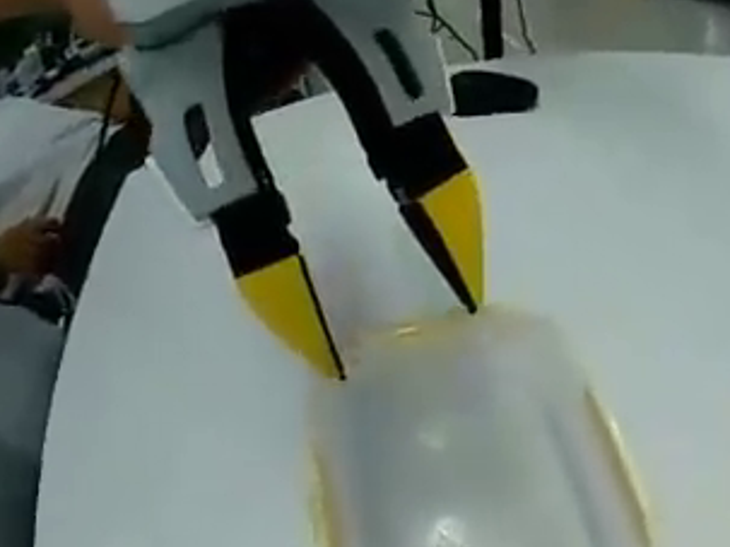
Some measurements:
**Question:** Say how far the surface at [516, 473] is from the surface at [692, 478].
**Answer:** 9 cm

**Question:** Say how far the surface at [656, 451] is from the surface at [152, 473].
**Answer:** 30 cm

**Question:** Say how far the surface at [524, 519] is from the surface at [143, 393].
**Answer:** 27 cm

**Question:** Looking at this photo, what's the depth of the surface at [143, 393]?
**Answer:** 33 cm

